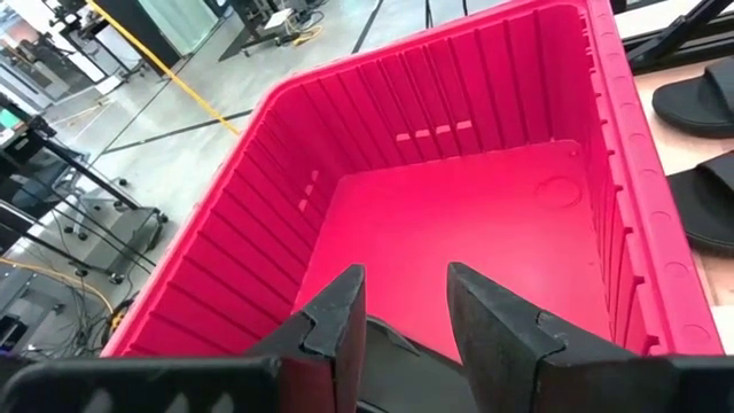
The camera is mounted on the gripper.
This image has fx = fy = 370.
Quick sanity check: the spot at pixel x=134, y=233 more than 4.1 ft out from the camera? yes
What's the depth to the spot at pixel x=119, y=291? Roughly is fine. 8 ft
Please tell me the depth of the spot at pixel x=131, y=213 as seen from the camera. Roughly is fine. 9 ft
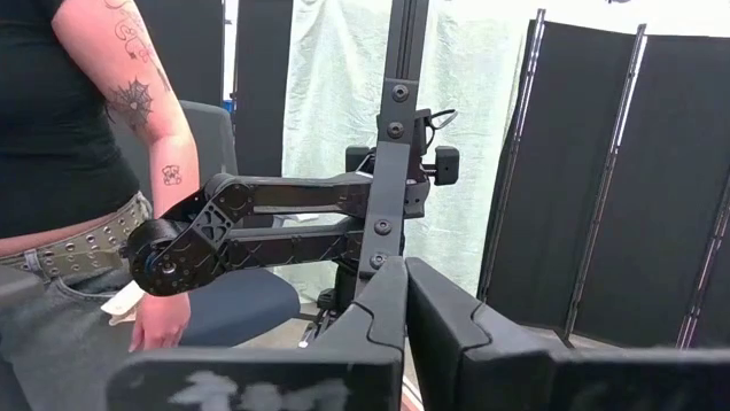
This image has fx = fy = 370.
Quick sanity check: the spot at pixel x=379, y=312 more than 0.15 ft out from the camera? yes
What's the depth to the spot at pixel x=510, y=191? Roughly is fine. 7 ft
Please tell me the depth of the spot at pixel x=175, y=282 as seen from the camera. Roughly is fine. 1 ft
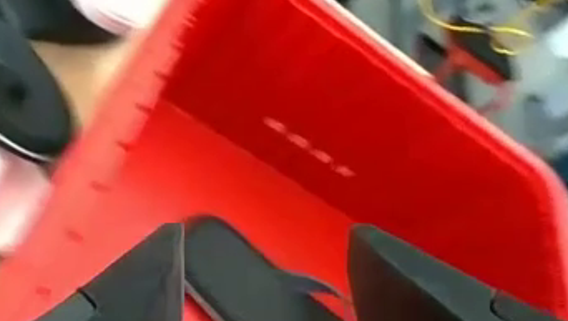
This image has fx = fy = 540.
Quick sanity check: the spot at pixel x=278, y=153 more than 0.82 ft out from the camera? yes
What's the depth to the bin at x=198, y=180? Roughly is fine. 2 ft
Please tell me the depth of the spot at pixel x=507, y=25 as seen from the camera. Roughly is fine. 8 ft
